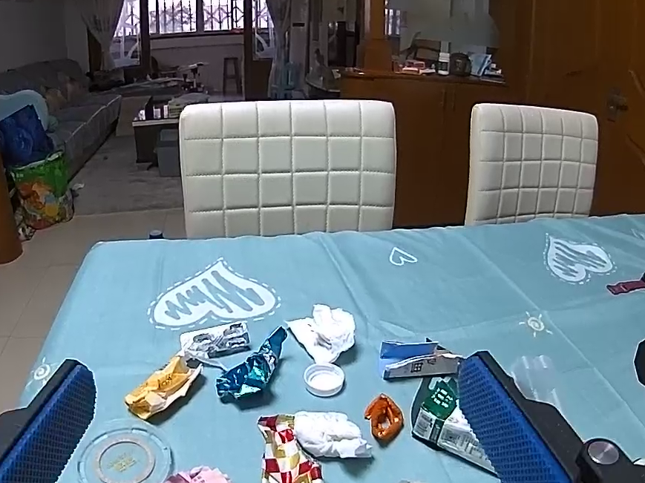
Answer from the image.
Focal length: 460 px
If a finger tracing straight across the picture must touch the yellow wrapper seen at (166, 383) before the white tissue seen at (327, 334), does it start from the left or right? Left
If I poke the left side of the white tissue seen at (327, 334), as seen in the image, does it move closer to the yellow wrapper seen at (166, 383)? No
